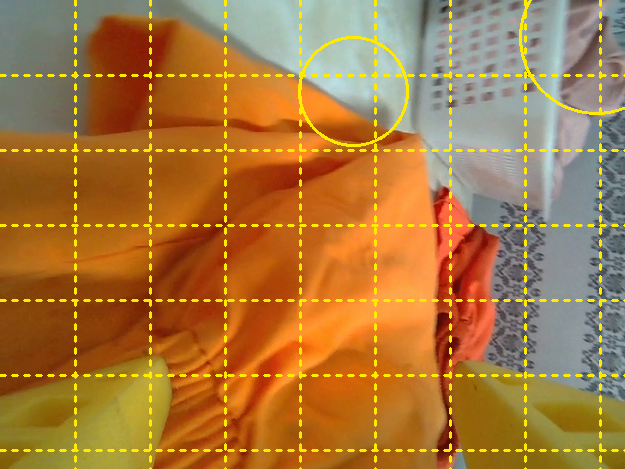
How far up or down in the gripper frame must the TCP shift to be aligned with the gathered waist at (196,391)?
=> Down 0.9 centimetres
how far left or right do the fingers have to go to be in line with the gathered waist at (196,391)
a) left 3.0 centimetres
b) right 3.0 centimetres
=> a) left 3.0 centimetres
